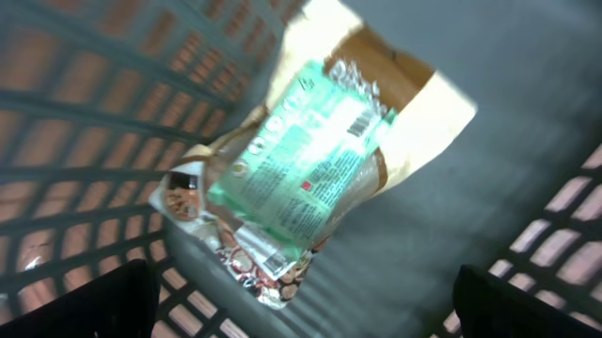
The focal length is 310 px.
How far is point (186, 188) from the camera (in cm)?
24.9
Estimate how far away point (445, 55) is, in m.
0.237
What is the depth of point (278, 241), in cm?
20.6
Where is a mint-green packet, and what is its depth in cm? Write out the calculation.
Location: (280, 187)
Endpoints: (255, 223), (356, 92)
Size in the image = √((356 − 255)² + (223 − 92)²) = 165 px
Actual size ≈ 11.6 cm
Depth = focal length × actual size ÷ size in the image = 310 × 11.6 ÷ 165 = 21.8 cm
